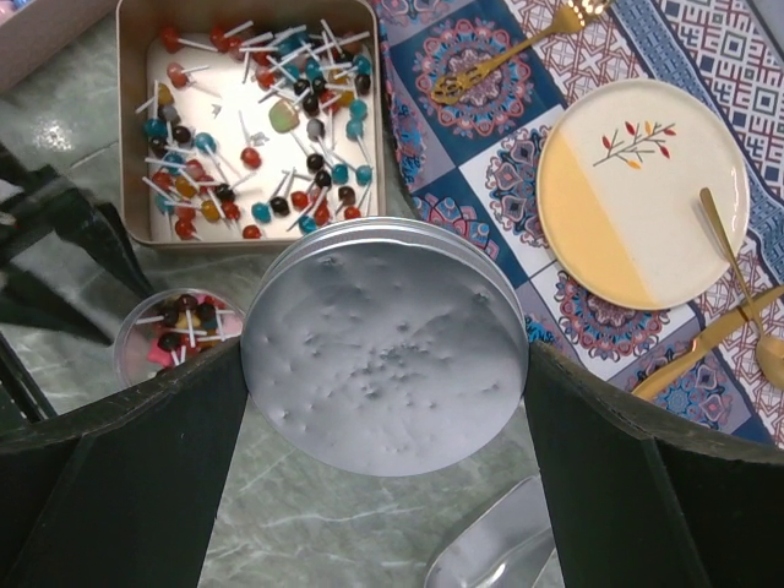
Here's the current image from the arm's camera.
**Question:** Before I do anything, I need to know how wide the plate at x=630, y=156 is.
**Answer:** 205 millimeters

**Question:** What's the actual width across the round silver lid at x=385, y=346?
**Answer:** 80 millimeters

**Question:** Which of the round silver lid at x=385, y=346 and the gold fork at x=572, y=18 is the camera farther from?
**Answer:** the gold fork

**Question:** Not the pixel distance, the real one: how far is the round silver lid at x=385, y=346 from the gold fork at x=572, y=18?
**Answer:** 435 millimeters

